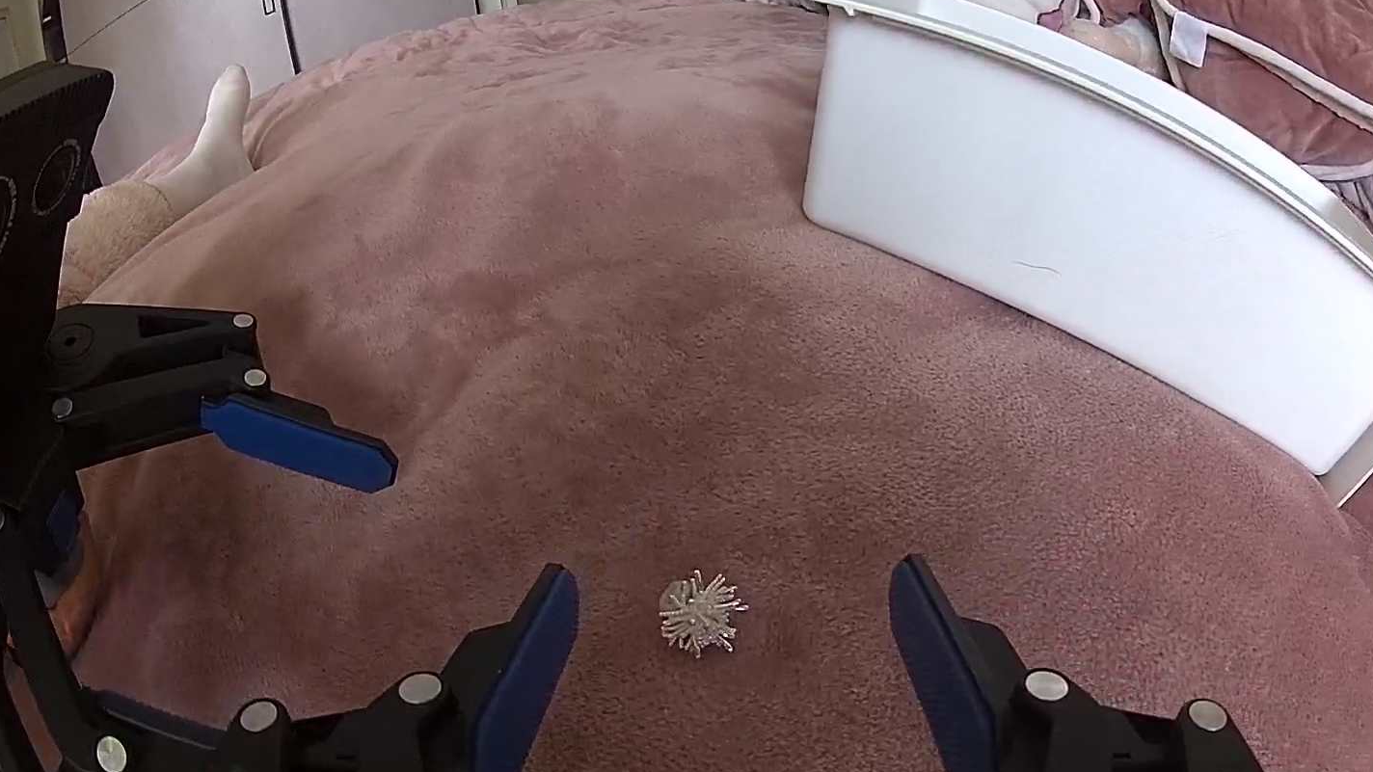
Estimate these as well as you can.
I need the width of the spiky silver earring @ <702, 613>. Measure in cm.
about 1.9 centimeters
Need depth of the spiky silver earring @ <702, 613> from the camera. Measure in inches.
about 5.3 inches
